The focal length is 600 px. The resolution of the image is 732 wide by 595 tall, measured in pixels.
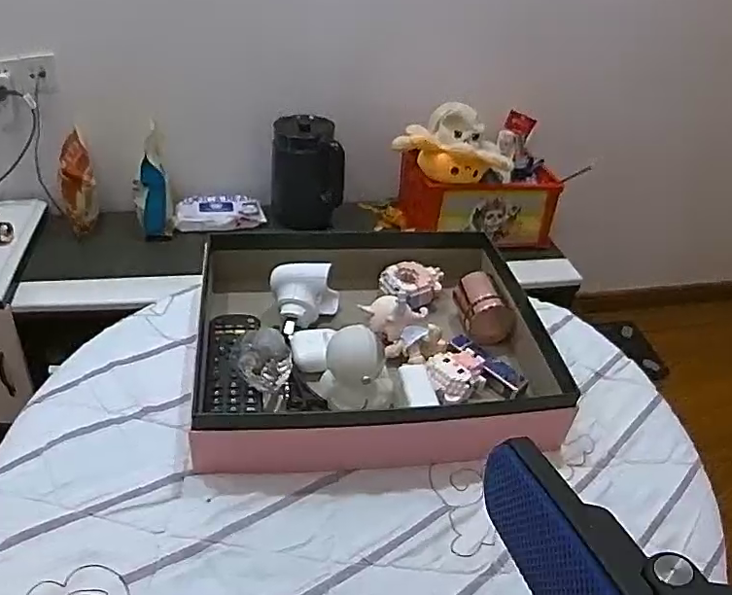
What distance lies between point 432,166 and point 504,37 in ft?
1.362

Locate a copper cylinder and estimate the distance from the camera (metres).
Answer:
(485, 307), 0.521 metres

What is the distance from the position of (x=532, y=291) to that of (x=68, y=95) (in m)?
1.076

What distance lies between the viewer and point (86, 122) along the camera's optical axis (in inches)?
45.88

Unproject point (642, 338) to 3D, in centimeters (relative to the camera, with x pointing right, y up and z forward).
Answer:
(88.0, -13.4, 174.8)

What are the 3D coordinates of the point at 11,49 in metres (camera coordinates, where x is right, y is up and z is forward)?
(-0.732, 0.534, 1.029)

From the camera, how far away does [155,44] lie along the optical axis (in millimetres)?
1115

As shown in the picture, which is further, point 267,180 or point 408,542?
point 267,180

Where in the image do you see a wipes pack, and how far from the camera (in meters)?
[220, 212], 1.269 meters

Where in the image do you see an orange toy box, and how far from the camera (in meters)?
(480, 205), 1.241 meters

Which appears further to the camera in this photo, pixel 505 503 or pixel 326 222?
pixel 326 222

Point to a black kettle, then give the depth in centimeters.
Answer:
(305, 171), 120.3 centimeters

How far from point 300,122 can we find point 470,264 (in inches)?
29.41

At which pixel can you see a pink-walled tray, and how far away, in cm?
(344, 445), 40.0 cm

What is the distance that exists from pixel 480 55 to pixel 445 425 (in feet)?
3.678

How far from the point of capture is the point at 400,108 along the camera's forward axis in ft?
4.363

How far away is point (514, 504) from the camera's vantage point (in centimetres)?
10.3

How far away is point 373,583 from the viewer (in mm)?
344

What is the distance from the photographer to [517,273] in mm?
1242

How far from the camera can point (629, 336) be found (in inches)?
68.71

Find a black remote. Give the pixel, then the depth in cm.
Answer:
(225, 361), 46.9 cm

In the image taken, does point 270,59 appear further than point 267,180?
No

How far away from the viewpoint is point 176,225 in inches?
48.30
